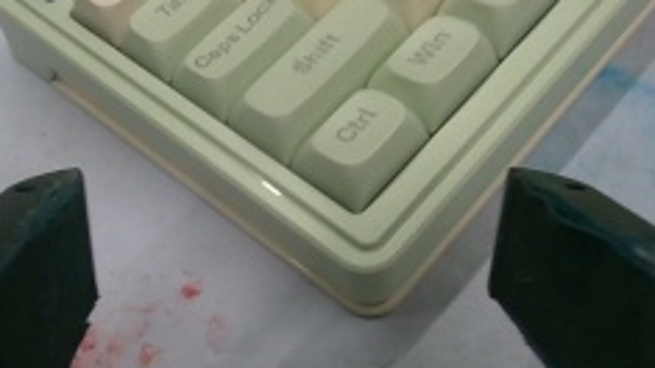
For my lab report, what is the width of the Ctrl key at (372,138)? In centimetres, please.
Somewhere near 2.2cm.

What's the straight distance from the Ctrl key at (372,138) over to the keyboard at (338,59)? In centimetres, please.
The distance is about 2.1cm.

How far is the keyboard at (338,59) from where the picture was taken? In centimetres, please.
Somewhere near 12.5cm.

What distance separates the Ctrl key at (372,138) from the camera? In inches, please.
Its depth is about 4.5in.

